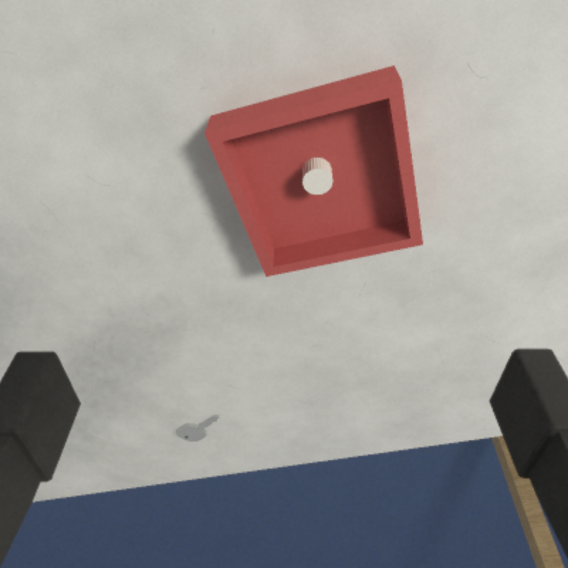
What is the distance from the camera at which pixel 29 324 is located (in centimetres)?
35.4

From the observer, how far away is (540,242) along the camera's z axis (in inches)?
11.46

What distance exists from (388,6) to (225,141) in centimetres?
9.9

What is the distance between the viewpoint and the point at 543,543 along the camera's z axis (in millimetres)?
1653

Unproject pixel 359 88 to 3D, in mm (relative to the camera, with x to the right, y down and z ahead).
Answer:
(35, -91, 208)

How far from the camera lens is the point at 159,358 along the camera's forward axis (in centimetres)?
38.0

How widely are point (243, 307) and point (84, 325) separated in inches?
4.83

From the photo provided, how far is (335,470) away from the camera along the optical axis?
2.541 metres

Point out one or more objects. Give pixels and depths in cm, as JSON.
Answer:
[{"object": "tray", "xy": [354, 162], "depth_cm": 25.1}, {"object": "cap", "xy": [317, 176], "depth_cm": 24.3}, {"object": "key", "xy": [195, 430], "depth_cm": 45.1}]

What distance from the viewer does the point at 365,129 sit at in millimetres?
237

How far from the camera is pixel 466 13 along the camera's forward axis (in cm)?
20.0

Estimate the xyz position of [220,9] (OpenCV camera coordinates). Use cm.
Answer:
(-2.9, -12.5, 20.1)

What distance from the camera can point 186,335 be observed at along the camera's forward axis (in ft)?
1.182
